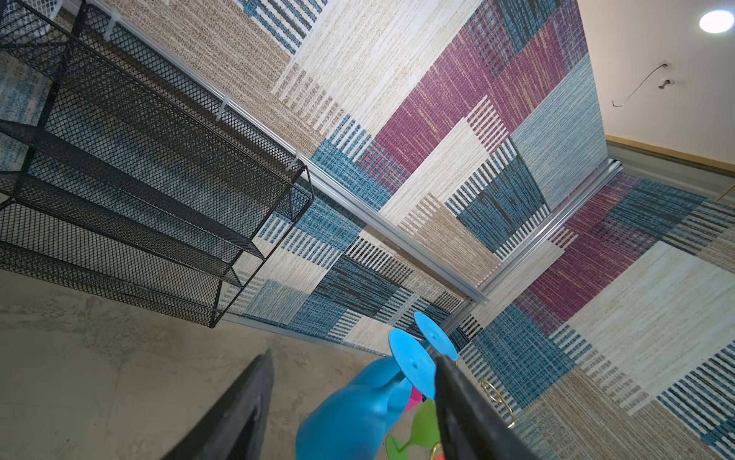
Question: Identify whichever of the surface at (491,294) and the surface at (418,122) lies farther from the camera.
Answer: The surface at (491,294)

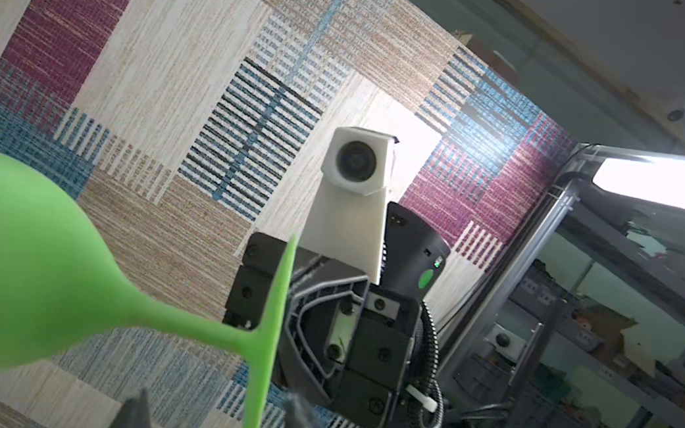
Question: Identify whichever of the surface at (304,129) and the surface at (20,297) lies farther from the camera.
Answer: The surface at (304,129)

